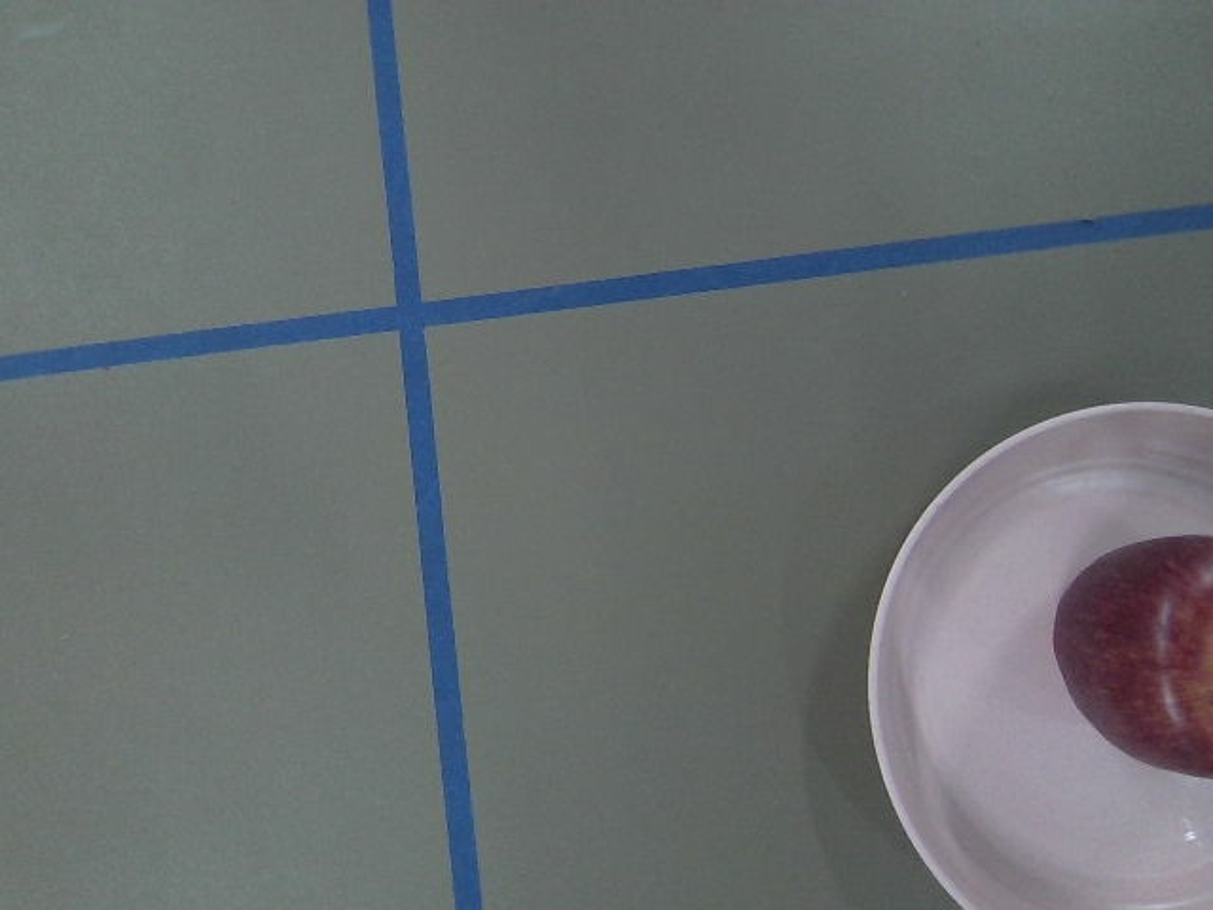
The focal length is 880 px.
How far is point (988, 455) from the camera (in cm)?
31.1
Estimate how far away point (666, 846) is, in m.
0.330
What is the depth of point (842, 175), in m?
0.349
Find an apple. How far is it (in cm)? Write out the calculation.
Pixel: (1134, 615)
Opposite edges: (1133, 545), (1133, 755)
Apparent size = 755 - 545 = 210 px
Actual size ~ 6.8 cm
Depth = focal length * actual size / apparent size = 880 * 6.8 / 210 = 28.5 cm
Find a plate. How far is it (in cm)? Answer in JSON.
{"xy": [1026, 814], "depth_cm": 31.8}
